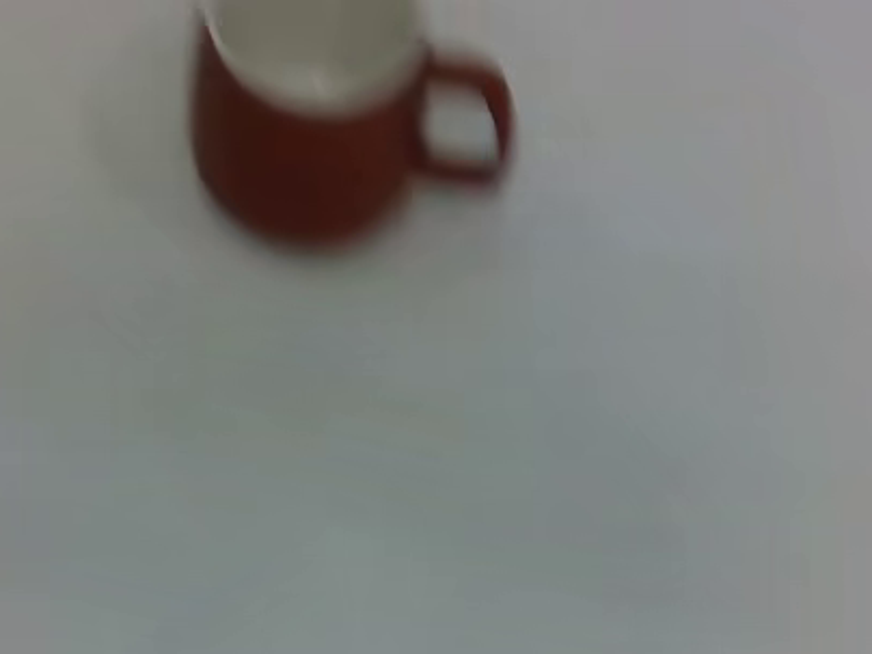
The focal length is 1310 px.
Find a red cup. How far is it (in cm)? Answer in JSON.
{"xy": [316, 150], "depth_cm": 45.2}
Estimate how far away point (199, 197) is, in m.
0.520
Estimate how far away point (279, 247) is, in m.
0.512
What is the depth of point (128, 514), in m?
0.468
